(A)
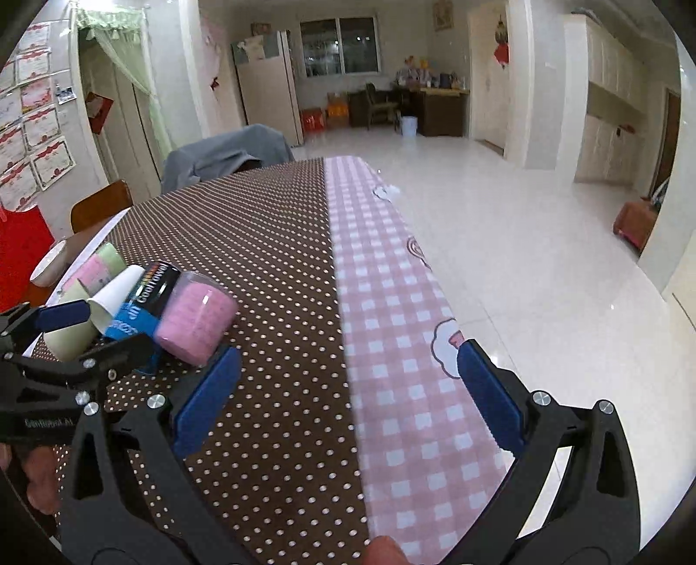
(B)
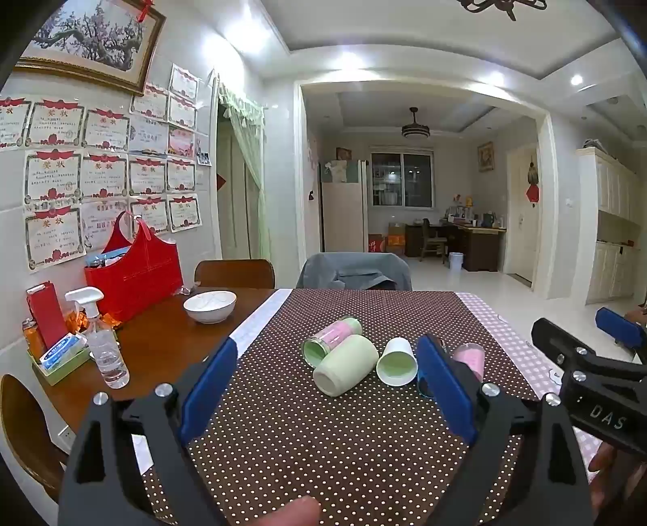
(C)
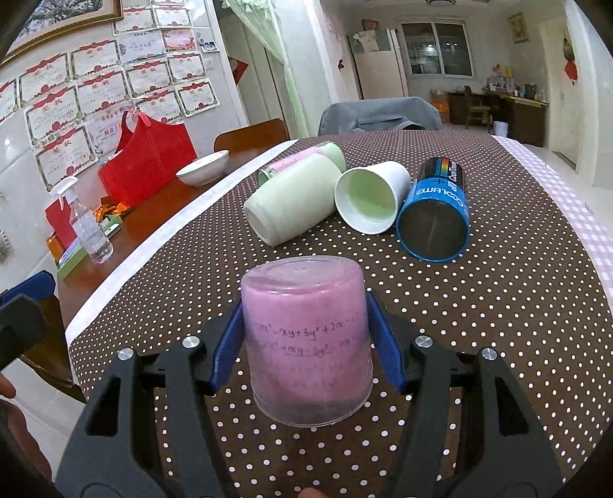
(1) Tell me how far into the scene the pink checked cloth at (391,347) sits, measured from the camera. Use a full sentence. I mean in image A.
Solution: The range from the camera to the pink checked cloth at (391,347) is 8.4 inches.
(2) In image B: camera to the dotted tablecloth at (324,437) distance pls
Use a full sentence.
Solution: The dotted tablecloth at (324,437) has a depth from the camera of 11.6 inches.
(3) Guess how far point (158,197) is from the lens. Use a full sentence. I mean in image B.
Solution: The photo places point (158,197) at a depth of 39.3 inches.
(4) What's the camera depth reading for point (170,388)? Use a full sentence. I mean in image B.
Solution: The distance from the camera to point (170,388) is 2.7 inches.
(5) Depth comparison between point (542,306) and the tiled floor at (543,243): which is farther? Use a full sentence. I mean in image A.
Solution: From the camera's viewpoint, the farther of point (542,306) and the tiled floor at (543,243) is the tiled floor at (543,243).
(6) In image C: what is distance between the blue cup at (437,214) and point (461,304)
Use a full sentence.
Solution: The distance of the blue cup at (437,214) from point (461,304) is about 2.9 inches.
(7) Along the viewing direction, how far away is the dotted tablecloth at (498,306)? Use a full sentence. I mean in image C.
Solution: The z-distance from the camera to the dotted tablecloth at (498,306) is 5.2 inches.
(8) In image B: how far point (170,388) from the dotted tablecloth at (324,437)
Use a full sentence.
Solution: From point (170,388) to the dotted tablecloth at (324,437) it is 11.9 inches.
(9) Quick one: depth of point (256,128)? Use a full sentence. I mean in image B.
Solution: Point (256,128) sits 80.3 inches from the camera.
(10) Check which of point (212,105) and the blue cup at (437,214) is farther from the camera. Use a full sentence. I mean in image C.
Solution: Of the two, point (212,105) and the blue cup at (437,214), the farther is point (212,105).
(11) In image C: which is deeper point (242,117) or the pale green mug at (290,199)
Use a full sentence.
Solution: Ranking point (242,117) and the pale green mug at (290,199) by depth, the farther comes out as point (242,117).
